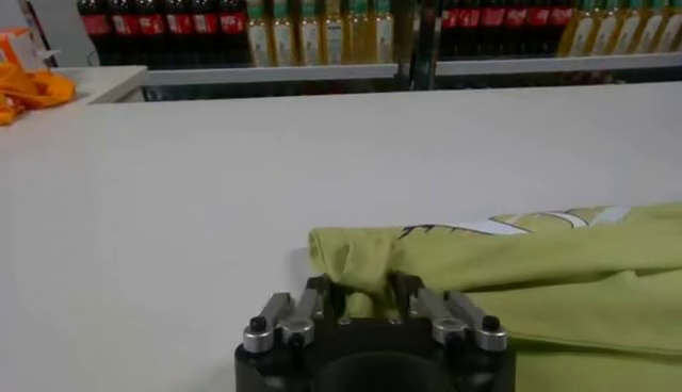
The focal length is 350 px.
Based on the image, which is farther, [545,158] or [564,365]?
[545,158]

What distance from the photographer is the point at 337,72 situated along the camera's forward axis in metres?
1.043

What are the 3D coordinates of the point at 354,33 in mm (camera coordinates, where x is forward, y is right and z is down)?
(1018, 29, -484)

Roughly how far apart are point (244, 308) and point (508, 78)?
55.41 inches

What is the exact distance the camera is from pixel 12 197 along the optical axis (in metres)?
0.335

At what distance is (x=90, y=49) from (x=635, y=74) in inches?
73.37

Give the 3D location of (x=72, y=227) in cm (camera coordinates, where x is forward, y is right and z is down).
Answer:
(29.6, -23.2, 2.4)

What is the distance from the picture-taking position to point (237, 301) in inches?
9.04

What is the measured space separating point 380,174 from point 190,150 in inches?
9.02

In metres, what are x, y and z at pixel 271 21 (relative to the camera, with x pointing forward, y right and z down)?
(0.978, -0.205, -0.498)

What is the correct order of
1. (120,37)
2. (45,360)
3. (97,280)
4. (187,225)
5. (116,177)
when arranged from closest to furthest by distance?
(45,360)
(97,280)
(187,225)
(116,177)
(120,37)

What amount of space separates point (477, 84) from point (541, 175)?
3.470 feet

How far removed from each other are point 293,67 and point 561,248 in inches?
36.75

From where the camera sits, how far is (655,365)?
0.717 ft

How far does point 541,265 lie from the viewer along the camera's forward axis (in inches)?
9.15

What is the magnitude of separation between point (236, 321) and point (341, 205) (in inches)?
5.66

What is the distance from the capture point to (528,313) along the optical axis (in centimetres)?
23.7

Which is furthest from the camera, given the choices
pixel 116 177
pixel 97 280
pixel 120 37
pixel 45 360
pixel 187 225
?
pixel 120 37

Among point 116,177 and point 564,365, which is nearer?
point 564,365

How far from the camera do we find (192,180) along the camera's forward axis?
1.185 feet

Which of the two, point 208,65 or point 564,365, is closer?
point 564,365

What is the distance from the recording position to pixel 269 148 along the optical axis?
420 millimetres

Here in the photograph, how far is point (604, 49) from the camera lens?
1112mm
